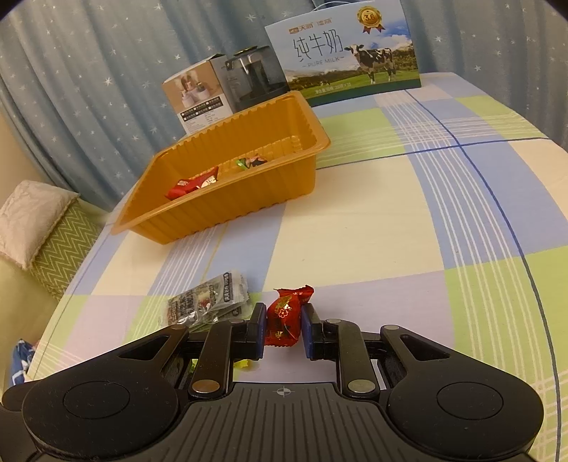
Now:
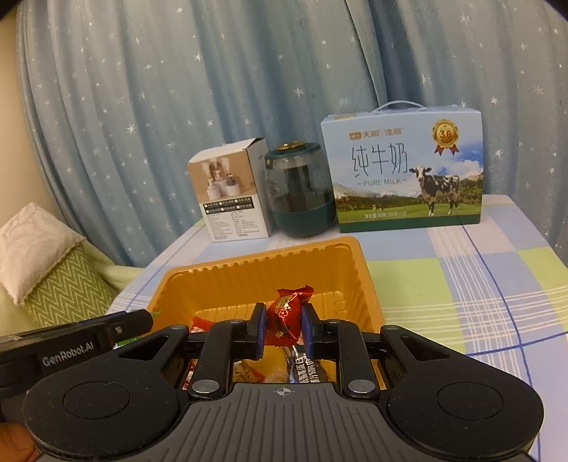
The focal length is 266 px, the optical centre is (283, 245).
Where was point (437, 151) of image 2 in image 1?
[365, 31]
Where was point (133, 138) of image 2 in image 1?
[110, 89]
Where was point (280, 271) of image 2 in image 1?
[243, 127]
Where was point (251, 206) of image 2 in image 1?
[220, 104]
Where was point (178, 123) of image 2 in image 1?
[149, 65]
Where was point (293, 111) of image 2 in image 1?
[248, 33]
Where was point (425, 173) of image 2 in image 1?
[359, 49]
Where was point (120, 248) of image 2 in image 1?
[112, 196]
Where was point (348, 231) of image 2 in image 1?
hidden
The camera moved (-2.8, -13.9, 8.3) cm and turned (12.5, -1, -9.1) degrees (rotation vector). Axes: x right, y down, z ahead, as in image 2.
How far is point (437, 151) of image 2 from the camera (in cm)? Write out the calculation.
Match in image 1: (365, 31)
Lens distortion: too large to triangulate
Estimated depth ≈ 35.7 cm
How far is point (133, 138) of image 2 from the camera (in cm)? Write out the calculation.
Match in image 1: (110, 89)
Lens distortion: too large to triangulate
Estimated depth ≈ 73.0 cm
